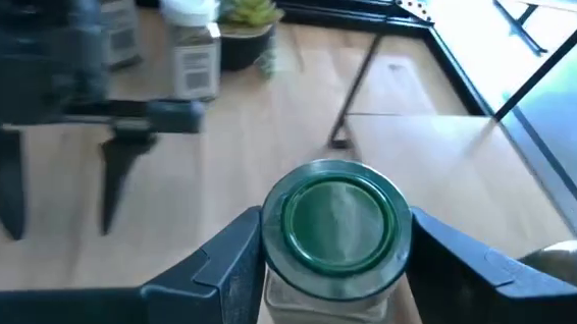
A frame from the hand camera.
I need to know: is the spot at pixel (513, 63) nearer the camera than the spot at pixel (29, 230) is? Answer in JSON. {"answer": false}
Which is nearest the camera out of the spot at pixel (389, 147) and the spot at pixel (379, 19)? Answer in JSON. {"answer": "spot at pixel (389, 147)"}
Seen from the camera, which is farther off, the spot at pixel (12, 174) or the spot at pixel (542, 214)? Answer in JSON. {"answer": "spot at pixel (542, 214)"}
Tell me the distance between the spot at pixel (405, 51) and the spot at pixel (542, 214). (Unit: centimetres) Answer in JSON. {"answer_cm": 31.2}
